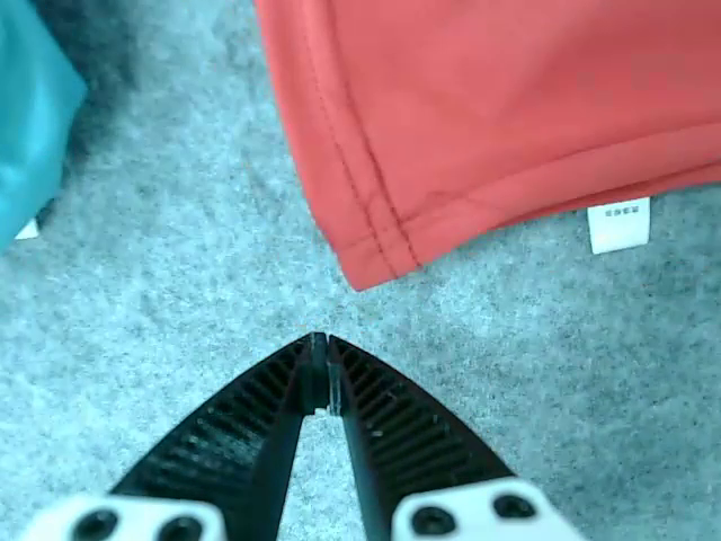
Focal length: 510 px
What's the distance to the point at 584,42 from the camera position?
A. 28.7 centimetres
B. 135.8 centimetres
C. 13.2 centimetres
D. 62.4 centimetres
C. 13.2 centimetres

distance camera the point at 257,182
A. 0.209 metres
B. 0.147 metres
B. 0.147 metres

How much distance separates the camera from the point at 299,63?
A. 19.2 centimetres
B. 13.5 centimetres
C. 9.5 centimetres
B. 13.5 centimetres

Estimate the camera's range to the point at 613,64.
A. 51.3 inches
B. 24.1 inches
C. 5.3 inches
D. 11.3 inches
C. 5.3 inches

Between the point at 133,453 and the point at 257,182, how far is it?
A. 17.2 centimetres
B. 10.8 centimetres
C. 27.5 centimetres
B. 10.8 centimetres

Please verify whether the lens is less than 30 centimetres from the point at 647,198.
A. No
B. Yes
B. Yes

